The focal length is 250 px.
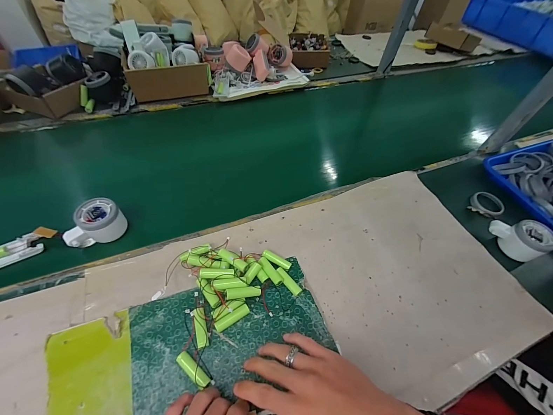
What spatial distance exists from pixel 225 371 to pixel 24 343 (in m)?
0.254

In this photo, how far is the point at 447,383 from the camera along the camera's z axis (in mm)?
311

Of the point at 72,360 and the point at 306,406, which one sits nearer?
the point at 306,406

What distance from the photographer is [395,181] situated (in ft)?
1.691

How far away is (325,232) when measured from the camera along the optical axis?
43.6 cm

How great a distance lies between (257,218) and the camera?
448 mm

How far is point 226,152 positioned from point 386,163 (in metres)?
0.599

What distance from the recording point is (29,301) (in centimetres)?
33.9

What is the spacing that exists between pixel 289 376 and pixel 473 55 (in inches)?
51.87

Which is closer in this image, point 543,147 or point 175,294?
point 175,294

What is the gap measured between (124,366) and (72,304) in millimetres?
119

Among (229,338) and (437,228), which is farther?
(437,228)

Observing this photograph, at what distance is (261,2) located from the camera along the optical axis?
211.1 centimetres

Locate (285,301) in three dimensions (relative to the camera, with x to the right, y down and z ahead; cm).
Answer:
(1.3, 13.8, 36.2)

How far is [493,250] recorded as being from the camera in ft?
1.472

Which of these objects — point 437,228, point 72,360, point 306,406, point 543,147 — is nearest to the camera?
point 306,406

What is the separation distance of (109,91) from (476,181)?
0.913m

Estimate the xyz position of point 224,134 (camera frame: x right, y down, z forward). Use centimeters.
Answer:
(-15.4, -21.6, 72.3)

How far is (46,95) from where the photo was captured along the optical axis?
1.791 ft

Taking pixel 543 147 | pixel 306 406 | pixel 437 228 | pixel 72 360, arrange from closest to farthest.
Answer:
pixel 306 406 → pixel 72 360 → pixel 437 228 → pixel 543 147

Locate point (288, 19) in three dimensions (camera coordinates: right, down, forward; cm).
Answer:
(10.6, -169.2, 221.4)

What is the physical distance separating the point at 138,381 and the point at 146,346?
37 mm

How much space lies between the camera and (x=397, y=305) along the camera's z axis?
0.371 meters
